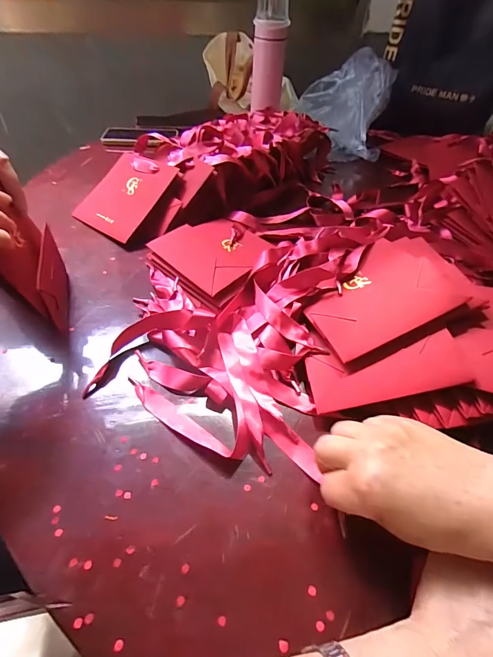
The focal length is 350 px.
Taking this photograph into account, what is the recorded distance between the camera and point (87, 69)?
3.362 ft

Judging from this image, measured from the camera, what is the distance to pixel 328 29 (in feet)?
3.552

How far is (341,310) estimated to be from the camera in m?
0.370

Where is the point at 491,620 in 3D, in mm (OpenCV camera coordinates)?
(132, 157, 190)

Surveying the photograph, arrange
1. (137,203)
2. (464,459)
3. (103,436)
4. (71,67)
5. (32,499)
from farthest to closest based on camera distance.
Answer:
(71,67)
(137,203)
(103,436)
(32,499)
(464,459)

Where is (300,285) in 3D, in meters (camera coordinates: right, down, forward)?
(0.063, -0.050, 0.409)

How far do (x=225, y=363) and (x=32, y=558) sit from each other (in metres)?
0.210

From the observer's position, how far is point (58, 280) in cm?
39.9

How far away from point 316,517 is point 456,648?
0.109 meters

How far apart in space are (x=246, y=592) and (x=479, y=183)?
620 mm

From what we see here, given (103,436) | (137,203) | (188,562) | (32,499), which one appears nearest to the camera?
(188,562)

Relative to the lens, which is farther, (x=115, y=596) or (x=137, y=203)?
(x=137, y=203)

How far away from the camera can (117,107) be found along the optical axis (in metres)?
1.114

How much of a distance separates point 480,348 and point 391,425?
15.0cm

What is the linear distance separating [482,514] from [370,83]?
93.4cm

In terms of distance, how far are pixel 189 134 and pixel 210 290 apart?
36.2 cm

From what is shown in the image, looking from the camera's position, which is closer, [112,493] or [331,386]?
[112,493]

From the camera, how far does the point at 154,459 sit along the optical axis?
0.990 feet

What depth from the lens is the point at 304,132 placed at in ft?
2.329

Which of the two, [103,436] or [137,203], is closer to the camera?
[103,436]

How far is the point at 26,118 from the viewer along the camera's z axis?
40.58 inches

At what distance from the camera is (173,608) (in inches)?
9.19

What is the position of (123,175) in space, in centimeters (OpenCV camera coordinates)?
(-20.1, -25.1, 58.1)
